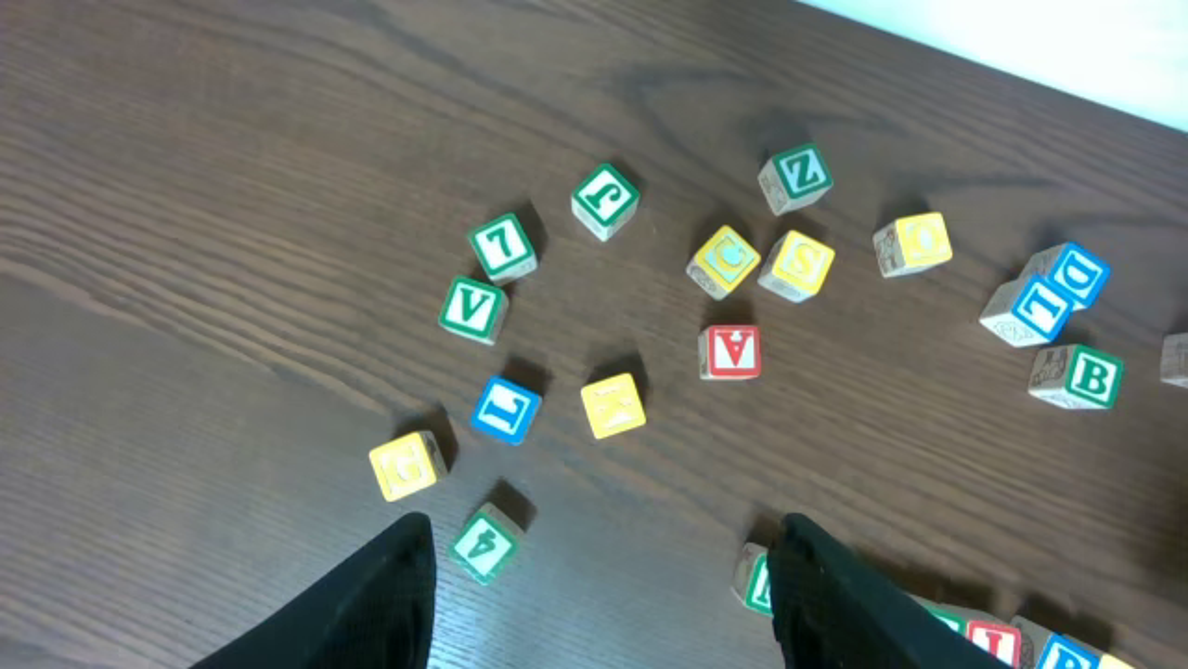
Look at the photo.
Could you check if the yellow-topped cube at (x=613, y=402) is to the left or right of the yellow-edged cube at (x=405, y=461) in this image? right
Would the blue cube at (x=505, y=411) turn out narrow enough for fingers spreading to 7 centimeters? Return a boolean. true
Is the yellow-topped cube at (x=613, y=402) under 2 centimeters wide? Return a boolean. false
